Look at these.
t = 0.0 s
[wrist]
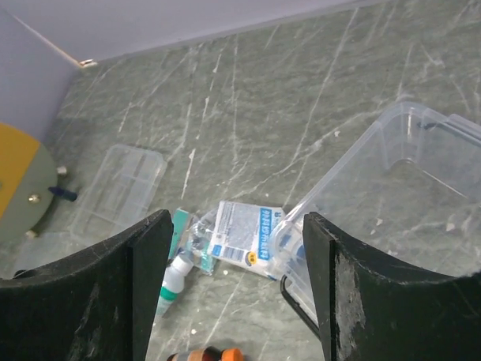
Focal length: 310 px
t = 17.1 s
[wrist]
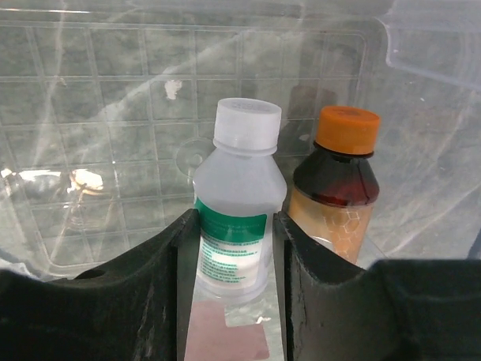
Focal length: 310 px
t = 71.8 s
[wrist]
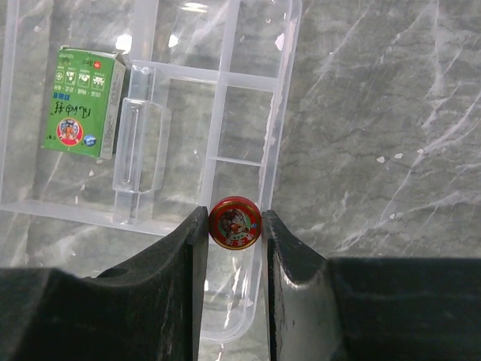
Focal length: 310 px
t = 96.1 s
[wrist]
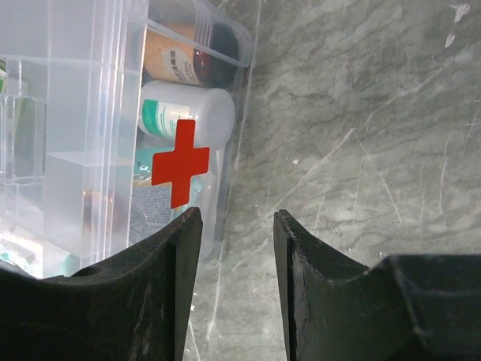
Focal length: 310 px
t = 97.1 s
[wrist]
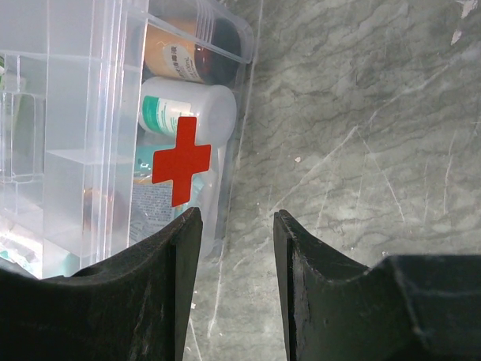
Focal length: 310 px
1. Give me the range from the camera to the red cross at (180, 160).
~19.5 centimeters
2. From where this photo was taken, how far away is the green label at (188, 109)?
~21.0 centimeters
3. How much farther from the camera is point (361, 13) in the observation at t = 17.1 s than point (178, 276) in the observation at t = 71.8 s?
7.1 centimeters
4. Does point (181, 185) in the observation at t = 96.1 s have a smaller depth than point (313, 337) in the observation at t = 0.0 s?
Yes
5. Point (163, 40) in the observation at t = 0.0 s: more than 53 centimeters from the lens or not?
Yes
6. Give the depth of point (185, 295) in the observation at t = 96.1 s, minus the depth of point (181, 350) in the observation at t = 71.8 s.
3.0 centimeters
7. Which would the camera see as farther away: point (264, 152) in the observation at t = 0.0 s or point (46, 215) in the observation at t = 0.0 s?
Point (46, 215) in the observation at t = 0.0 s
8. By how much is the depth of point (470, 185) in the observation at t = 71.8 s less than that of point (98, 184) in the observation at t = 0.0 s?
48.7 centimeters
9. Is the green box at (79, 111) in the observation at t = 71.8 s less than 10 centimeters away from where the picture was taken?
No
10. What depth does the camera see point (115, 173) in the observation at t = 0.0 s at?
~65.9 centimeters
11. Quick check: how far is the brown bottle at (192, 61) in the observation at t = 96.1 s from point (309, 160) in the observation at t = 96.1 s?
~10.6 centimeters
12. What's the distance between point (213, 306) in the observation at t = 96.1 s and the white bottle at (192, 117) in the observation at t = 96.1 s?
~17.1 centimeters
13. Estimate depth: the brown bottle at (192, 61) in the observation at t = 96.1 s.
~21.1 centimeters
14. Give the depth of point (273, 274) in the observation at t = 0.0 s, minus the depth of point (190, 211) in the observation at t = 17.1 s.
27.9 centimeters
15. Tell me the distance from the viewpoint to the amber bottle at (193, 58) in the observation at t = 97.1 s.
~20.7 centimeters
